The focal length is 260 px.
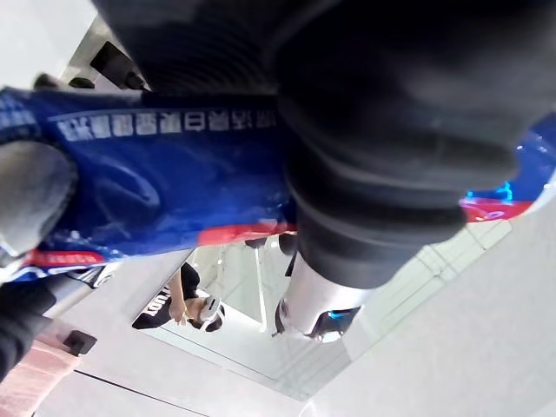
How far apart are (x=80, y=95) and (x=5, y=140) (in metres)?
0.021

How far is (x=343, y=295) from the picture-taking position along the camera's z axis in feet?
0.284

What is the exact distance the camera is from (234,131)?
70 millimetres

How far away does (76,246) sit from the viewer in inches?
2.72

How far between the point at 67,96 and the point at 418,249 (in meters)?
0.099

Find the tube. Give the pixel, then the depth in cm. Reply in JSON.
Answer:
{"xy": [156, 173], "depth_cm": 6.7}

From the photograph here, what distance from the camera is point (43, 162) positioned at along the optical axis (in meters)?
0.066

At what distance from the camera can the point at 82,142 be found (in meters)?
0.069

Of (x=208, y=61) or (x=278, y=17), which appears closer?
(x=278, y=17)

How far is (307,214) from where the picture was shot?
0.221ft

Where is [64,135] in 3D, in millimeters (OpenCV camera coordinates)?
(-58, -22, 68)

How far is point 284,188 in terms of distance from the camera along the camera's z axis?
7.6cm

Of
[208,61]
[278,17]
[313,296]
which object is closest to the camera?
[278,17]

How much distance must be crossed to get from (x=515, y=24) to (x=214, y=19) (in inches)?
2.12

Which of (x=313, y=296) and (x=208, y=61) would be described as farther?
(x=313, y=296)

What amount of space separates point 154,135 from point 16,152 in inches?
1.30

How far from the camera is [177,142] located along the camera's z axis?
2.64 inches

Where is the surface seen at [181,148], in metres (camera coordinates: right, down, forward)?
(-0.026, -0.018, 0.067)
